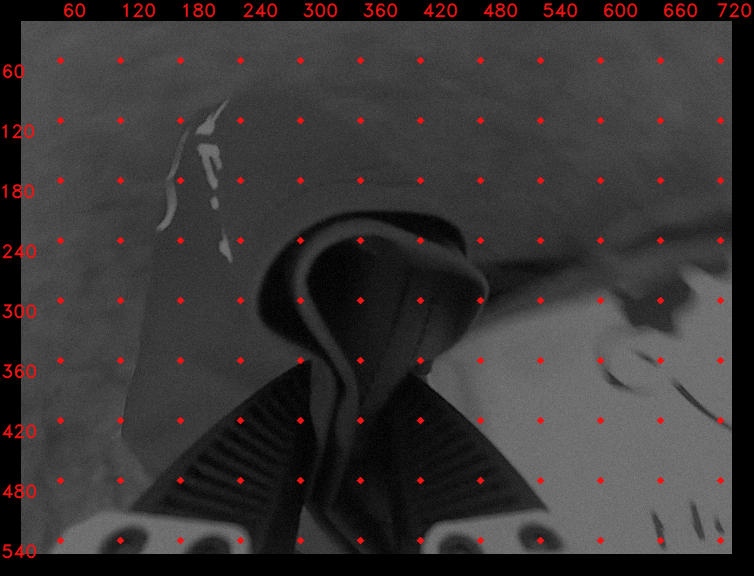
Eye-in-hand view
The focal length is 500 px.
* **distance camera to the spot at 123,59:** 237 millimetres
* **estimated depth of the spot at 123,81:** 237 millimetres
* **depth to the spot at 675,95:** 241 millimetres
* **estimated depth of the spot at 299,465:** 102 millimetres
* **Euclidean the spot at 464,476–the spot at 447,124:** 184 millimetres
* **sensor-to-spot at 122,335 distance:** 238 millimetres
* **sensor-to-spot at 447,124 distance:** 239 millimetres
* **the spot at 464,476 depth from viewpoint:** 95 millimetres
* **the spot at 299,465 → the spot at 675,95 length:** 246 millimetres
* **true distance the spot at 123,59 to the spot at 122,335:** 131 millimetres
